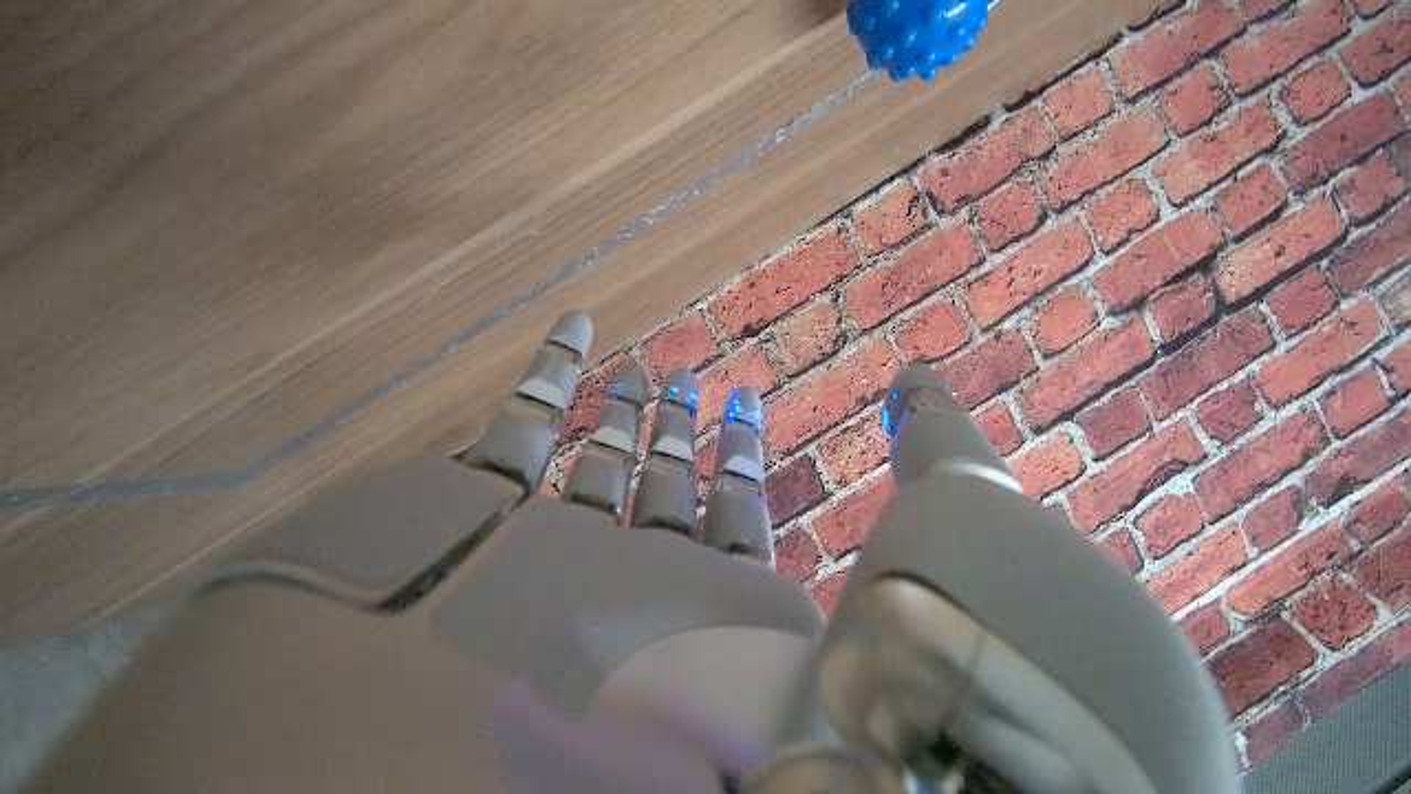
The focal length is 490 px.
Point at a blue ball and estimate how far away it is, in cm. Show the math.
Position in the image: (913, 34)
Opposite edges: (860, 40), (973, 40)
Size in pixels = 973 − 860 = 113 px
True size ≈ 4.6 cm
Distance from the camera = focal length × true size / size in pixels = 490 × 4.6 / 113 = 19.9 cm
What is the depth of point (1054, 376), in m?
0.60
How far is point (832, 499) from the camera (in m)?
0.59
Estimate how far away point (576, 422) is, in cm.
57.8
